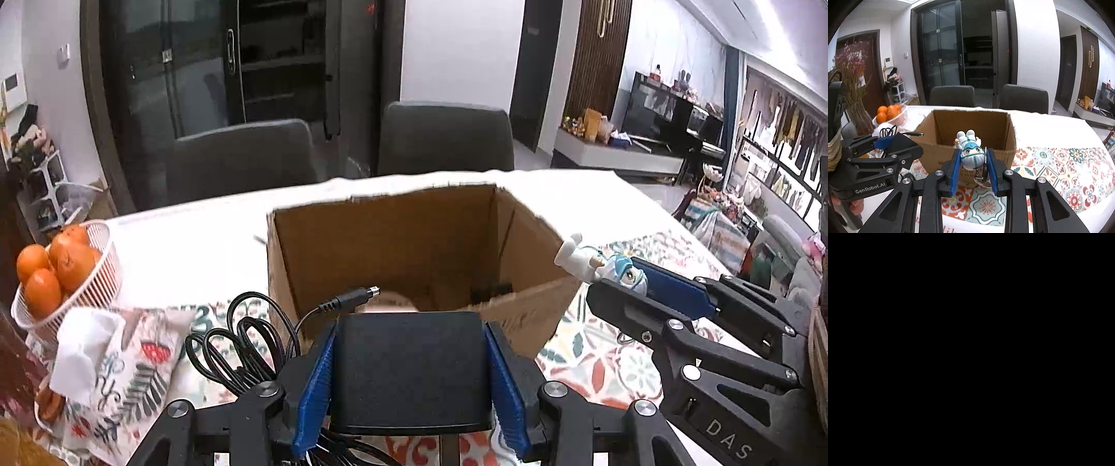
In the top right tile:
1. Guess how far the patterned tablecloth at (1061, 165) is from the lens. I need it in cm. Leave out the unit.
28
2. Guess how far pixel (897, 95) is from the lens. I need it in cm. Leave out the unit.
155
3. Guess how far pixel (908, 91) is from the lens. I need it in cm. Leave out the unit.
171
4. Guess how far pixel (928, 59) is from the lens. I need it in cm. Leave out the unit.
144
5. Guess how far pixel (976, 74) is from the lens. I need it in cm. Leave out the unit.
192
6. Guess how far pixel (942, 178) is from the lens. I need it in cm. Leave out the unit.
7
